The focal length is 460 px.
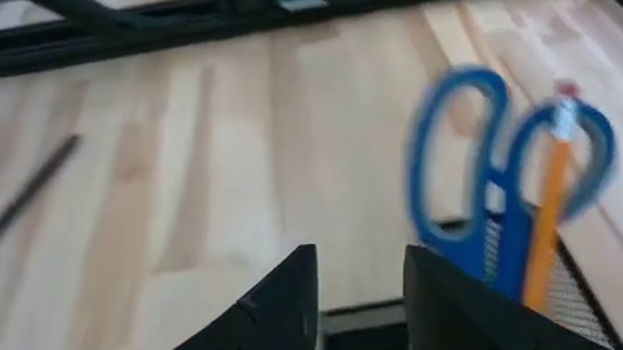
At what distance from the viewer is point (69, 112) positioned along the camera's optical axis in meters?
0.446

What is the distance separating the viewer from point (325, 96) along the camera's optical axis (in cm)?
41.0

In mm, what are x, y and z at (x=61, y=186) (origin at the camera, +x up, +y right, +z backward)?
(-10, -203, -378)

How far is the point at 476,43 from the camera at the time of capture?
432 mm

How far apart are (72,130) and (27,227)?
0.109 metres

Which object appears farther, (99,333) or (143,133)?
(143,133)

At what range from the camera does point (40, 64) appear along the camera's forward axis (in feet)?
1.641

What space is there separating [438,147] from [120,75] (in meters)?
0.328

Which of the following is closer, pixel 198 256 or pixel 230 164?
pixel 198 256

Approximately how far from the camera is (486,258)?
17.5cm

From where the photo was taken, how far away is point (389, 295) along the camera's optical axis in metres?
0.275

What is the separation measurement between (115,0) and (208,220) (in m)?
0.391

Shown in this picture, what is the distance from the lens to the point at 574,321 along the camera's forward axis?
0.248m

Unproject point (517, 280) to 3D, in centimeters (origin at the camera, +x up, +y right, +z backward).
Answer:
(-4.0, 7.8, -17.0)

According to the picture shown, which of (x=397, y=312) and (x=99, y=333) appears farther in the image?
(x=99, y=333)

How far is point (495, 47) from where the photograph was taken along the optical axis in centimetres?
42.3

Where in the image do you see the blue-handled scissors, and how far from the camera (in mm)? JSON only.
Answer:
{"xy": [509, 170], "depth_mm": 171}

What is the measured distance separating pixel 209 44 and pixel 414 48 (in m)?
0.214
